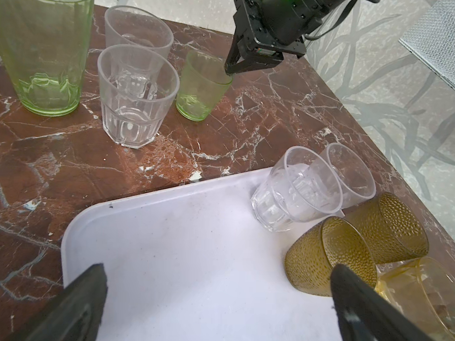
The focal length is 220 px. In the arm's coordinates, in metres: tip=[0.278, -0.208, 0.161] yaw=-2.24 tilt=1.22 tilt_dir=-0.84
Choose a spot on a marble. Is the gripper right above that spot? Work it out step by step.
Marble: at (4, 170)
Spot straight below the gripper: (149, 321)
Offset right in the image ≈ -0.159 m
Offset up in the image ≈ 0.106 m
Image right, in the arm's axes = (cos(yaw), sin(yaw)) = (cos(-2.24), sin(-2.24)) = (-0.620, -0.784)
Image up, in the arm's axes = (-sin(yaw), cos(yaw)) = (0.784, -0.620)
Move = offset right × image right + offset up × image up = -0.159 × (-0.620, -0.784) + 0.106 × (0.784, -0.620) = (0.182, 0.059) m
Goal = tip + move = (0.278, -0.208) + (0.182, 0.059) = (0.460, -0.149) m
Length of the move = √(0.182² + 0.059²) = 0.191 m
Lined up (within 0.02 m)? 0.191 ≥ 0.02, so no
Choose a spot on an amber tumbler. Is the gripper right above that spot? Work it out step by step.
Amber tumbler: at (384, 220)
Spot straight below the gripper: (149, 321)
Offset right in the image ≈ 0.237 m
Offset up in the image ≈ 0.089 m
Image right, in the arm's axes = (cos(yaw), sin(yaw)) = (cos(-2.24), sin(-2.24)) = (-0.620, -0.784)
Image up, in the arm's axes = (-sin(yaw), cos(yaw)) = (0.784, -0.620)
Move = offset right × image right + offset up × image up = 0.237 × (-0.620, -0.784) + 0.089 × (0.784, -0.620) = (-0.077, -0.241) m
Goal = tip + move = (0.278, -0.208) + (-0.077, -0.241) = (0.201, -0.449) m
Length of the move = √((-0.077)² + (-0.241)²) = 0.253 m
Lined up (within 0.02 m)? 0.253 ≥ 0.02, so no
